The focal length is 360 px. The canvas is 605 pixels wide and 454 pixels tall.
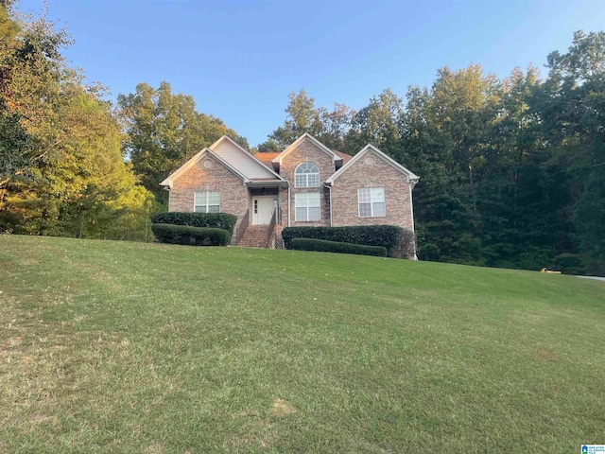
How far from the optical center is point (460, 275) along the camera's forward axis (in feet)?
45.2

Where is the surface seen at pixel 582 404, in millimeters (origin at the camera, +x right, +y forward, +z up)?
(3079, 3947, -1947)

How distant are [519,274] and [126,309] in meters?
16.0

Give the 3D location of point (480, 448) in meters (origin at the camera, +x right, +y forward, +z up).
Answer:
(1.49, 3.01, -1.86)

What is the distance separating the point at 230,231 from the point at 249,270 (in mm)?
8951

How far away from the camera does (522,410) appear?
144 inches

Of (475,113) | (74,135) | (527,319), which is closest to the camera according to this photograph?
(527,319)

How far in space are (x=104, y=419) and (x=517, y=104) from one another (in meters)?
41.2

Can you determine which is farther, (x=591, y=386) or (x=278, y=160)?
(x=278, y=160)

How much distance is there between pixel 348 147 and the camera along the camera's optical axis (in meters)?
39.6

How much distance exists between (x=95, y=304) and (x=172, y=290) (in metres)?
1.56

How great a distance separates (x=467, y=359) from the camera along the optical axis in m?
4.93

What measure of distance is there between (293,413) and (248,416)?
41 centimetres

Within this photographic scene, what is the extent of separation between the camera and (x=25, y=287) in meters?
6.20

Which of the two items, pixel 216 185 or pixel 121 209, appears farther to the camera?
pixel 121 209

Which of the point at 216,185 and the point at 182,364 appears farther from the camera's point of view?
the point at 216,185

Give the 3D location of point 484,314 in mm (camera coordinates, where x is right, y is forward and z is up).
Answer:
(4052, 8000, -1947)

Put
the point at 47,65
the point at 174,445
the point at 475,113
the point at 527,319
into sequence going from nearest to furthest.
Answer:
1. the point at 174,445
2. the point at 527,319
3. the point at 47,65
4. the point at 475,113

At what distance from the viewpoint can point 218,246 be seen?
16.5 meters

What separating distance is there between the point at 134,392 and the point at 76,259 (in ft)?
22.8

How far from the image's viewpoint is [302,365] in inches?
168

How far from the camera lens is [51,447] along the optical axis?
2.56 metres

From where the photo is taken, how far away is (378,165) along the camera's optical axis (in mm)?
22016
